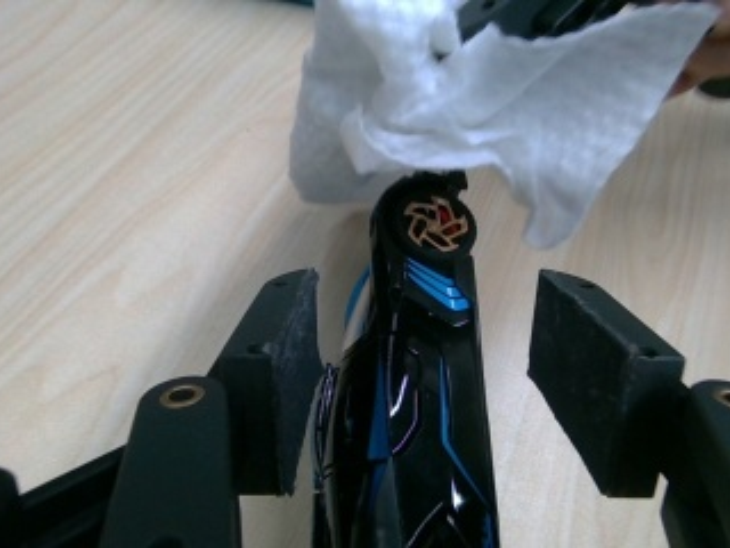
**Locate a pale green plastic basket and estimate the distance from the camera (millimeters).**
This photo doesn't show any pale green plastic basket.

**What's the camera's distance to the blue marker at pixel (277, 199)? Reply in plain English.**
This image doesn't seem to have a blue marker in it.

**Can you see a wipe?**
Yes.

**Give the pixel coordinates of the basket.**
I don't see any basket in this image.

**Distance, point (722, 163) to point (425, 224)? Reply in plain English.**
Estimated: 217 millimetres.

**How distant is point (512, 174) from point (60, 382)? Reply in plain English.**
Estimated: 150 millimetres.

